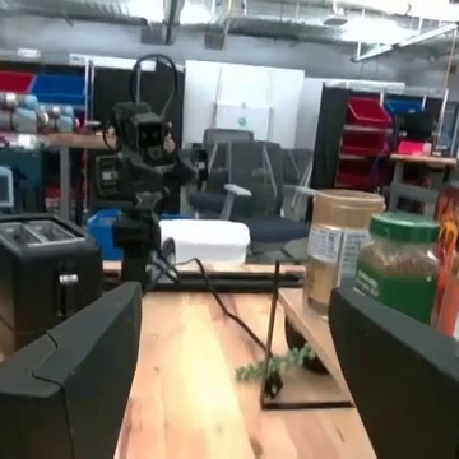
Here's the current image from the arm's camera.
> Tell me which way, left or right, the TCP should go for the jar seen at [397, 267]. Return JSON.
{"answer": "right"}
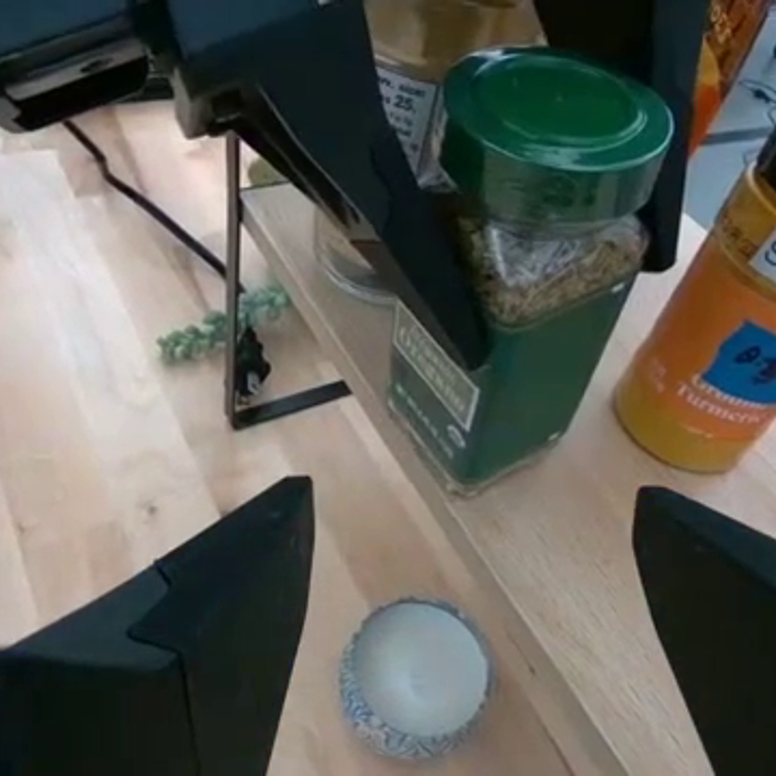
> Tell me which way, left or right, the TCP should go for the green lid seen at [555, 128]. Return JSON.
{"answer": "right"}
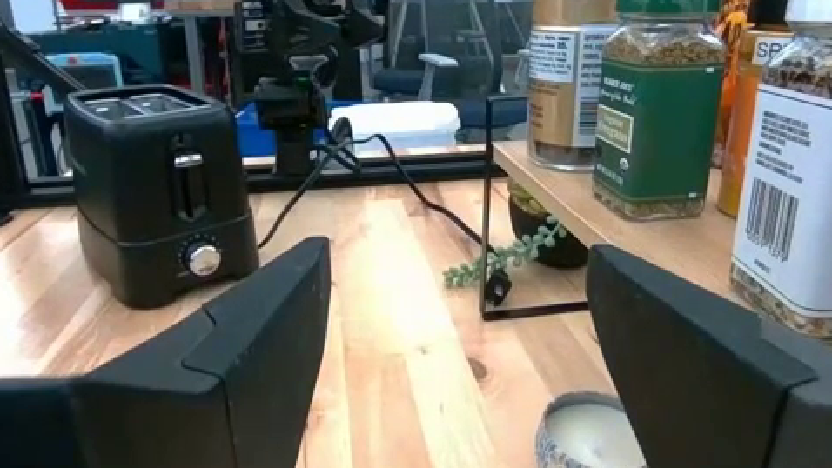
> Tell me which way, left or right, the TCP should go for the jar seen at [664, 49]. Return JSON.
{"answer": "right"}
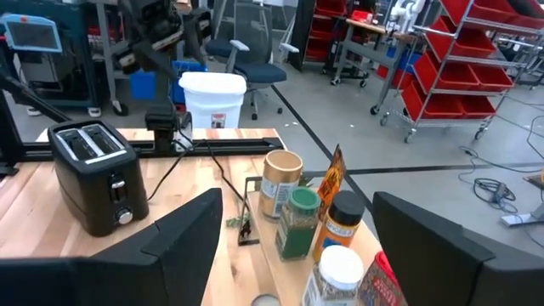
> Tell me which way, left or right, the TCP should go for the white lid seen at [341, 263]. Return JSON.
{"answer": "right"}
